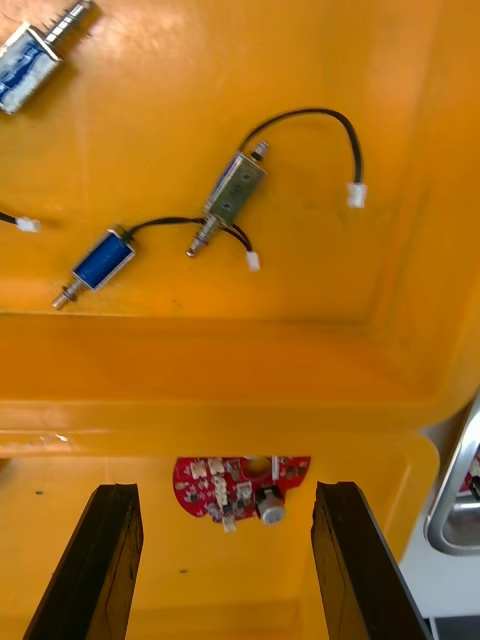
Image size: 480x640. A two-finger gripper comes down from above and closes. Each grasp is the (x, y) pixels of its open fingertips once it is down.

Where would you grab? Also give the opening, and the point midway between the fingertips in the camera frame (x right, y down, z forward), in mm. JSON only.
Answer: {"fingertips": [[185, 185], [250, 229]], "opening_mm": 37, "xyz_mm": [-6, -48, 185]}

